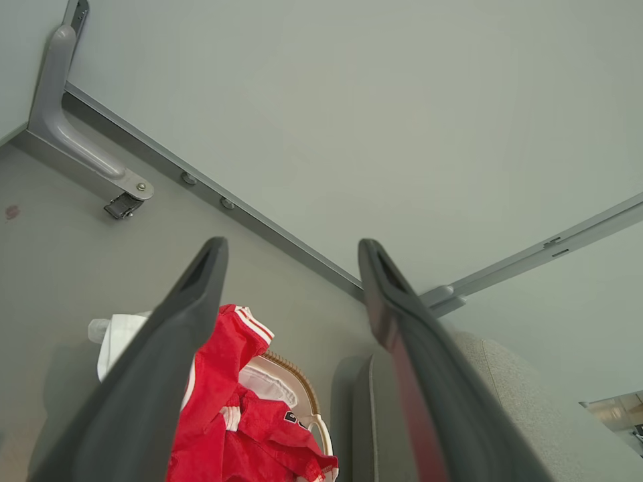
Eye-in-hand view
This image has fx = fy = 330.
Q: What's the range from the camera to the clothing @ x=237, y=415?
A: 40.9 centimetres
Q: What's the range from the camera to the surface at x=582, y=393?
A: 129.8 centimetres
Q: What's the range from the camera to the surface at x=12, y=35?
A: 28.0 centimetres
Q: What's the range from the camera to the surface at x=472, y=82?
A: 51.5 centimetres
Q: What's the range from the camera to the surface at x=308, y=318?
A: 77.5 centimetres
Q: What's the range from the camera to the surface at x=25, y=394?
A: 34.8 centimetres
